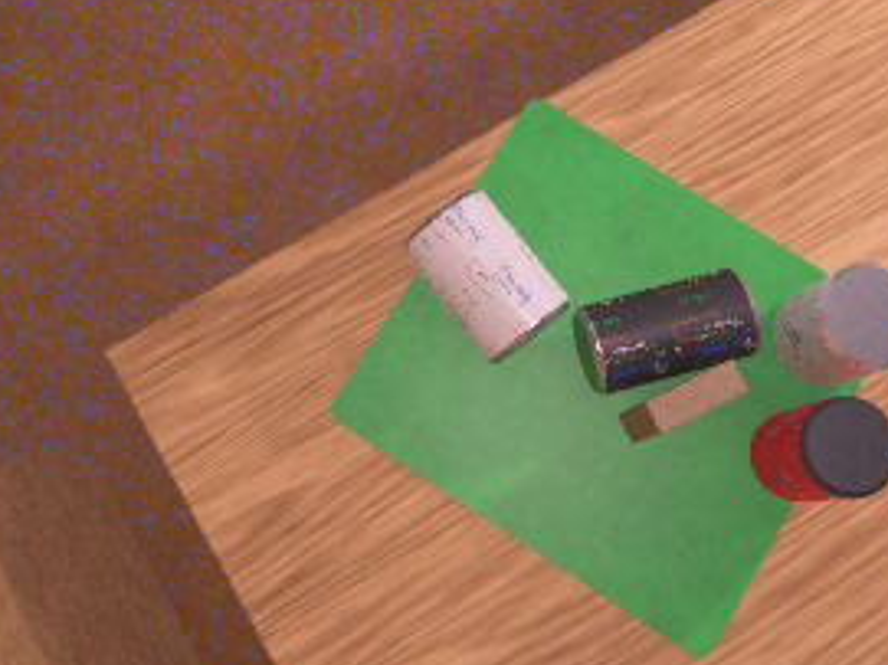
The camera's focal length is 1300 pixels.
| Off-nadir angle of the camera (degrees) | 9 degrees |
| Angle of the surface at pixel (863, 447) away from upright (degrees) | 90 degrees |
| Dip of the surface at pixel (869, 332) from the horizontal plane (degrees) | 0 degrees |
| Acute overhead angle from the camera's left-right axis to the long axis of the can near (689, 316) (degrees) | 15 degrees |
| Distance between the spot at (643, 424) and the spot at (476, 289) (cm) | 14.7cm |
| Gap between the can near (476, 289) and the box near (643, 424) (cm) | 8.2cm |
